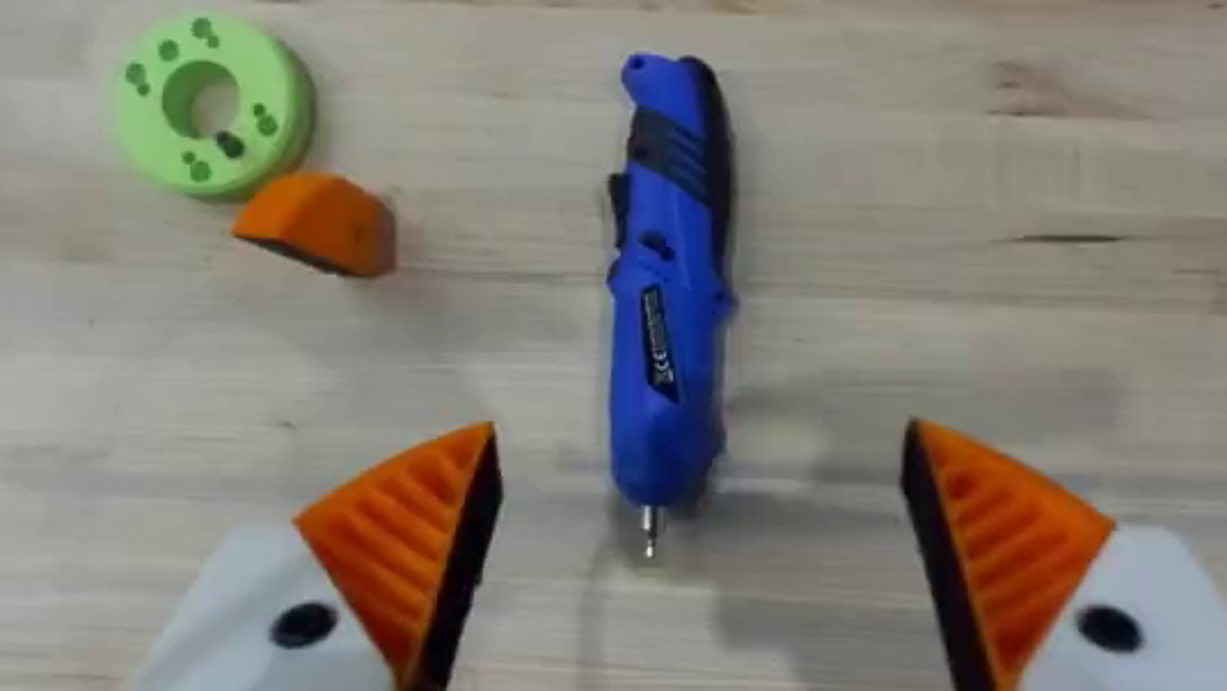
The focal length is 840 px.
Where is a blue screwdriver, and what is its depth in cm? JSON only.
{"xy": [671, 184], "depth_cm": 36.8}
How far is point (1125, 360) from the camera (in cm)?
39.4
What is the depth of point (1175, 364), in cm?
39.3
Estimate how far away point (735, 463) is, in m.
0.401
